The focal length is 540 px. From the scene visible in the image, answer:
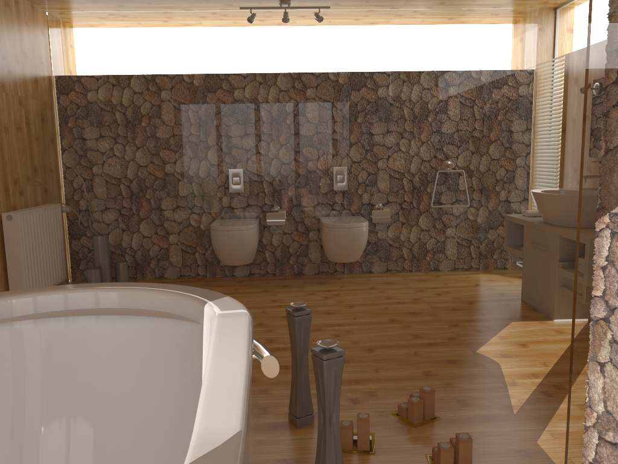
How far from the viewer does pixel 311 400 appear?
208 centimetres

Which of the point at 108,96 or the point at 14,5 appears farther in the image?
the point at 108,96

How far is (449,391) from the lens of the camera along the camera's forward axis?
7.70ft

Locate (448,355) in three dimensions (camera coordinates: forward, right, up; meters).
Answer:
(2.77, 0.72, -0.64)

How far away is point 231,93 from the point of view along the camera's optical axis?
4.41 metres

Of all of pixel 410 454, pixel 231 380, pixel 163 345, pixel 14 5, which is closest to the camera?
pixel 231 380

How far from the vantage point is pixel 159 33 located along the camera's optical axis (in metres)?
4.32

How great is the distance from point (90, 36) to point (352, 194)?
97.6 inches

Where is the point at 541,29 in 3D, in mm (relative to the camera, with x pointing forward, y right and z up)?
(4440, 1925, 1675)

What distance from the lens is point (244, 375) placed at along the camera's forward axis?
3.26ft

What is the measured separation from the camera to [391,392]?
2352 mm

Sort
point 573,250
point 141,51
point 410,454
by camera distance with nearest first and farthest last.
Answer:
1. point 410,454
2. point 573,250
3. point 141,51

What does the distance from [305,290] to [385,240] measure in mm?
929

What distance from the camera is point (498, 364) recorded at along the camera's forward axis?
8.65 feet

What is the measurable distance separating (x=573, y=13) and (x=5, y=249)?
449 centimetres

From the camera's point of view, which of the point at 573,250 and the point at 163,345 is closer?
the point at 163,345

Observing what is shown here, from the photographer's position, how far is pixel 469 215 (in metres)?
4.63

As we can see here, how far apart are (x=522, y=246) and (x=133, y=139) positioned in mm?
3191

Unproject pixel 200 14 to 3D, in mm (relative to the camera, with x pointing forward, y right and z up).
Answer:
(4310, -872, 1752)

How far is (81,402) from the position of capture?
144 cm

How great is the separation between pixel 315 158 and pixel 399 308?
1.54 metres

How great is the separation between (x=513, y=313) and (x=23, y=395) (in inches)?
115

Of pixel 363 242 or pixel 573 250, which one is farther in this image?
pixel 363 242
